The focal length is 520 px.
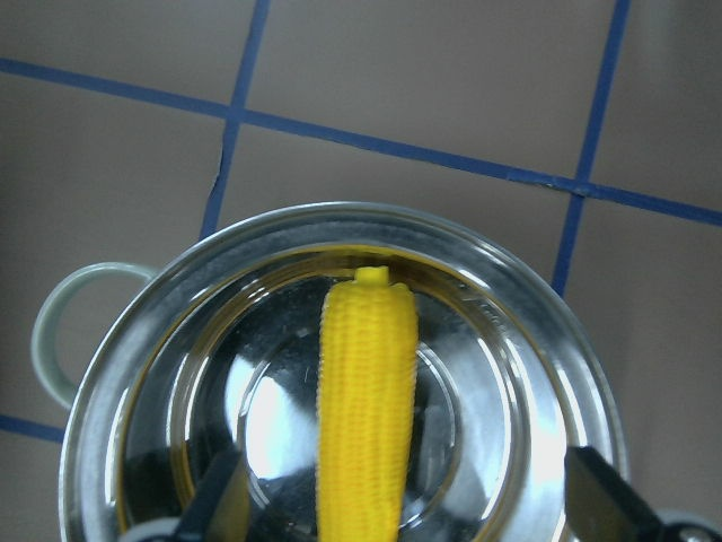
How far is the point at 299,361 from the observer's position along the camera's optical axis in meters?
0.317

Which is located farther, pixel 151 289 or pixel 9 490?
pixel 9 490

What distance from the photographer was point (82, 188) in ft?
1.164

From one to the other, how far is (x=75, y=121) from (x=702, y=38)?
43.5 centimetres

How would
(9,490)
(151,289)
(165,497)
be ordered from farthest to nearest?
(9,490) → (165,497) → (151,289)

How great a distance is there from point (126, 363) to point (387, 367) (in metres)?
0.118

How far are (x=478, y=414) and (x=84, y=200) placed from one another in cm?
29.2

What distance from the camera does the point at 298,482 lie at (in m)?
0.315

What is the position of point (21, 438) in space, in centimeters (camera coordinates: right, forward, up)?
(-22.8, 34.9, -11.1)

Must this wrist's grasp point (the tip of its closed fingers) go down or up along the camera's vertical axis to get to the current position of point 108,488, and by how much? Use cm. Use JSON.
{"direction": "down", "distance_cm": 3.5}

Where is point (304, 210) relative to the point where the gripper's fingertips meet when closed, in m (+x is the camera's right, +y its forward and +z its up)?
(-0.037, 0.060, 0.084)

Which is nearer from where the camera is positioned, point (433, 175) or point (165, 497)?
point (165, 497)

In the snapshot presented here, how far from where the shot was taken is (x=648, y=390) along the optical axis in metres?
0.352

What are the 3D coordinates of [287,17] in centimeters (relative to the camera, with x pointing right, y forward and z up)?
(-5.2, 35.9, 17.5)

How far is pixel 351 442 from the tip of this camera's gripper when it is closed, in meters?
0.102

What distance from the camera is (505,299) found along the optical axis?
228 mm

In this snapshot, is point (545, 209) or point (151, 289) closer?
point (151, 289)

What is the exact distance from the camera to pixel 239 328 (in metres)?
0.293

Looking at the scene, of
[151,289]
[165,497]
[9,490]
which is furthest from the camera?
[9,490]

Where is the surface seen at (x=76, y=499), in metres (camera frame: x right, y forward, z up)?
(-0.119, 0.217, -0.094)

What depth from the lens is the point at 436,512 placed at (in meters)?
0.303

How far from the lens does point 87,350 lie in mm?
352

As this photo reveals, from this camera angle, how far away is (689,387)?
0.352m

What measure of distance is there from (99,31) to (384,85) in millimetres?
199

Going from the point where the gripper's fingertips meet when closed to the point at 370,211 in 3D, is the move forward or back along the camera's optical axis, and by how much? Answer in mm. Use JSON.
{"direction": "forward", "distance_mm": 60}

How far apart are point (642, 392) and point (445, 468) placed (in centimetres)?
15.0

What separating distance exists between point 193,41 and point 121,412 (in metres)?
0.256
